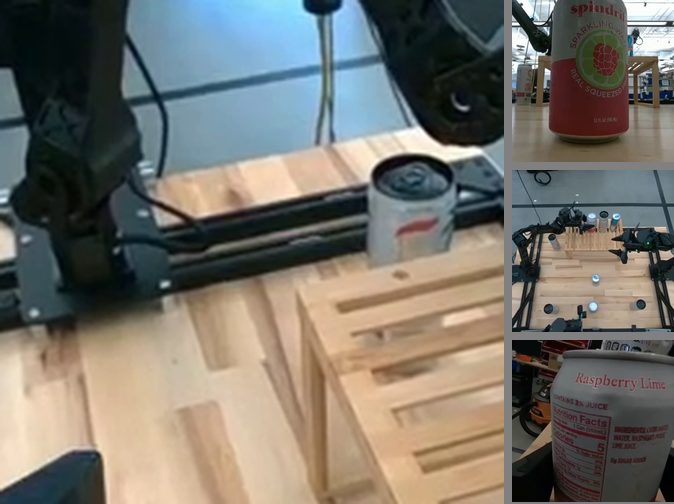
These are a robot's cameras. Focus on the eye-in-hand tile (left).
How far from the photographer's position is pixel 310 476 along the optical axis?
1.757 ft

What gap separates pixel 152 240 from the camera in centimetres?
70.6

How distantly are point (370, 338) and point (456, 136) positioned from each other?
11.2 cm

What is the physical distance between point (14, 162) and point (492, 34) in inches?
90.95

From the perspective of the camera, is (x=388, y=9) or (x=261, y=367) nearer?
(x=388, y=9)

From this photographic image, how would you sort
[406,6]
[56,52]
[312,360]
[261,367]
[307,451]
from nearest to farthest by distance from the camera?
1. [406,6]
2. [312,360]
3. [307,451]
4. [56,52]
5. [261,367]

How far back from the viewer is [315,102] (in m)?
2.707

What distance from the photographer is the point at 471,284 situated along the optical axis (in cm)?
43.9

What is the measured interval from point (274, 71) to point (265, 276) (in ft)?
7.559

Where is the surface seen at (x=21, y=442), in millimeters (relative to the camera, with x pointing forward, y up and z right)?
(596, -138, -165)

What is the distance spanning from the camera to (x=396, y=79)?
43.8cm

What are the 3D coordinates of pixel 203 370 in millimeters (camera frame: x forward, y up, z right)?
(640, -91, -36)

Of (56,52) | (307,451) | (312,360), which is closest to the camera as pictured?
(312,360)

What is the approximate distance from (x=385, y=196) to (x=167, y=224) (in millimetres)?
282

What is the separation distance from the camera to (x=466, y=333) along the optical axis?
1.343ft

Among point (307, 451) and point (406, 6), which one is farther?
point (307, 451)

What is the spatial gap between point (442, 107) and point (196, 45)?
112.10 inches

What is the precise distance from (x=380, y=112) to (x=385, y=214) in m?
2.209

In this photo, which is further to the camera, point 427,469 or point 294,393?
point 294,393

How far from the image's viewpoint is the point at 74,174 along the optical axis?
0.618 metres

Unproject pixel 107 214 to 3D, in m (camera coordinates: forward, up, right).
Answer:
(0.679, 0.029, -0.114)

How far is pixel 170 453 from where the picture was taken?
1.895 feet

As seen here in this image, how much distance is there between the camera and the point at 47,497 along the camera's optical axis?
0.284 ft
